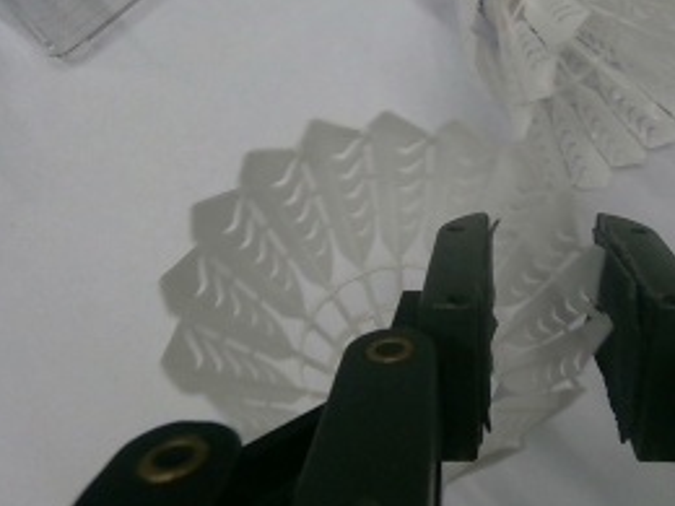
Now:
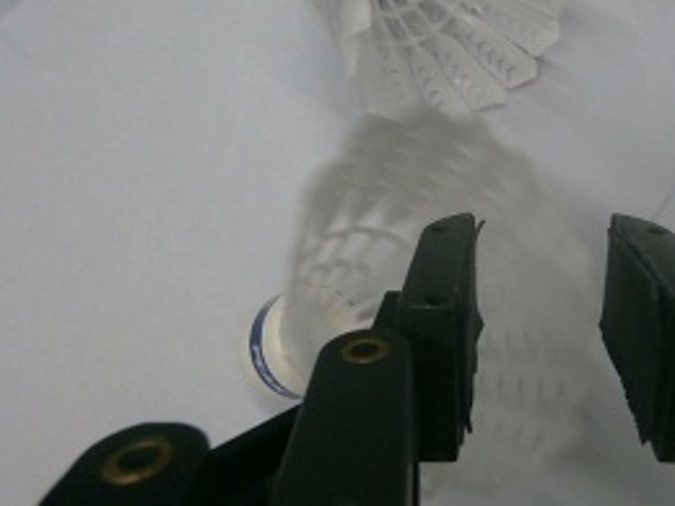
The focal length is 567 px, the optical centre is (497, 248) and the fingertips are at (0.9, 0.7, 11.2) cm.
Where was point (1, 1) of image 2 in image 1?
[136, 8]
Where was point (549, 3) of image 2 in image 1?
out of view
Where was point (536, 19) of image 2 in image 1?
out of view
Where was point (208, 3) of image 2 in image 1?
[342, 29]
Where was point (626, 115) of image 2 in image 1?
out of view
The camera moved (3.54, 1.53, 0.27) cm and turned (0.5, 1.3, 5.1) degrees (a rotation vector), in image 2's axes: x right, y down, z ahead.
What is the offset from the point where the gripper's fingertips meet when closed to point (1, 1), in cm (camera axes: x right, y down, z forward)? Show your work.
Match in image 1: (136, 8)
Lens distortion: small
Without the rotation = (136, 8) rotated by (-0.5, -1.3, -5.1) degrees = (99, 44)
Disparity in x = 99 - 1 = 98 px
Pixels from centre = 99 - 497 = -398 px
Depth = (focal length × move right - pixels from centre × move ahead) / disparity = (567 × 3.54 - (-398) × 0.27) / 98 = (2007.18 - (-107.46)) / 98 = 2114.64 / 98 = 21.6 cm
Right of the camera ≈ -19.1 cm
Down from the camera ≈ -9.5 cm
From the fingertips = (right, down, depth) - fingertips = (-19.1, -9.5, 21.6) - (0.9, 0.7, 11.2) = (-20.0, -10.2, 10.4) cm
Is that point where the fingertips would close? no
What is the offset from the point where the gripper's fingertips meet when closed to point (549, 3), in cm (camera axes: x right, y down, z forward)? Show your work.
Match in image 1: out of view, so can't triangulate
Depth by eye ≈ 16.4 cm
Right of the camera = (x - centre x) × depth / focal length = (549 - 497) × 16.4 / 567 = 1.5 cm
Down from the camera = (y - centre y) × depth / focal length = (3 - 248) × 16.4 / 567 = -7.1 cm
From the fingertips = (right, down, depth) - fingertips = (1.5, -7.1, 16.4) - (0.9, 0.7, 11.2) = (0.6, -7.8, 5.2) cm
Is that point where the fingertips would close? no
